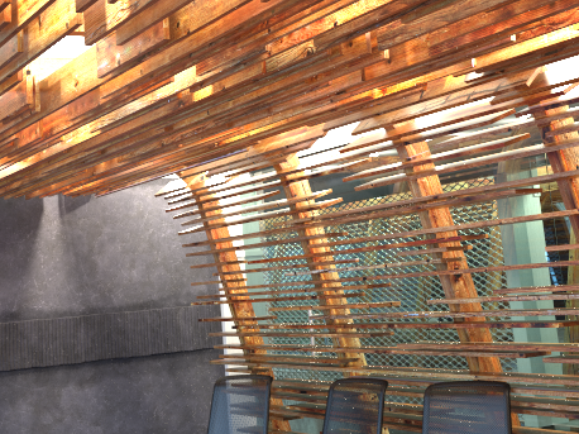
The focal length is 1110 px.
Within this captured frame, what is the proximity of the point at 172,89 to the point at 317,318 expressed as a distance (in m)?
3.43

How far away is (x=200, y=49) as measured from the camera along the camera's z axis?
15.6 ft

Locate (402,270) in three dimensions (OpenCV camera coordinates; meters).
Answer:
(0.96, 0.43, 9.61)

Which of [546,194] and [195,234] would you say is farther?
[195,234]

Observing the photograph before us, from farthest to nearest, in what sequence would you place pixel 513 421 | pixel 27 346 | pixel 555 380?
pixel 27 346 → pixel 513 421 → pixel 555 380

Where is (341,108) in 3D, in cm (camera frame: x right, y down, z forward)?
(32, -66, 676)

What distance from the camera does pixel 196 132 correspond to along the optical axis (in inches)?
288

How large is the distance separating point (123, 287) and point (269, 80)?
6.39 metres

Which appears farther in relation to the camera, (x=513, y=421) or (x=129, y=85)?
(x=513, y=421)

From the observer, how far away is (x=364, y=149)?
7.65m

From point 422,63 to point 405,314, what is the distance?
260 centimetres

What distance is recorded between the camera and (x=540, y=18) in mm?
4620

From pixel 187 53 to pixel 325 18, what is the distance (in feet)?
2.15

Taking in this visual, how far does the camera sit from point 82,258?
11411mm

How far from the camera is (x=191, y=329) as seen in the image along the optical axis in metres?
11.9

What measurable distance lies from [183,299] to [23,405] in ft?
6.36

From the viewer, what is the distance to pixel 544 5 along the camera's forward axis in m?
4.40

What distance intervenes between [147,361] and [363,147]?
5.02 metres

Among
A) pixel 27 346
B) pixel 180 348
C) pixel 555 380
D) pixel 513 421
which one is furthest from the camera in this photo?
pixel 180 348

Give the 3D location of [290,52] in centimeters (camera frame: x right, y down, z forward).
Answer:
(0, -77, 519)

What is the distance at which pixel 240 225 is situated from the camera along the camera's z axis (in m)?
12.2

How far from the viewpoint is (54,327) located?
441 inches
